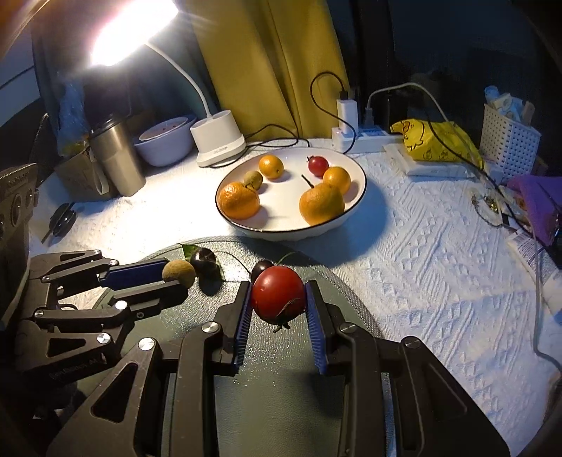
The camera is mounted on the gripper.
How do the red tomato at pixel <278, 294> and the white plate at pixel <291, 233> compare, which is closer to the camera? The red tomato is nearer the lens.
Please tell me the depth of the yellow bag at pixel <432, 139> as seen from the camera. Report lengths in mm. Its depth is about 209mm.
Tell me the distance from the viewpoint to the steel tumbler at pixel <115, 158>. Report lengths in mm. Estimated at 291mm.
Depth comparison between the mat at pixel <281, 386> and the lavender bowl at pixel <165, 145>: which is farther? The lavender bowl is further.
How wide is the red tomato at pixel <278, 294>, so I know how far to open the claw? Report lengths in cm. About 2.9cm.
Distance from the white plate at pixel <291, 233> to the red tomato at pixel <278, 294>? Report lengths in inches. About 3.2in.
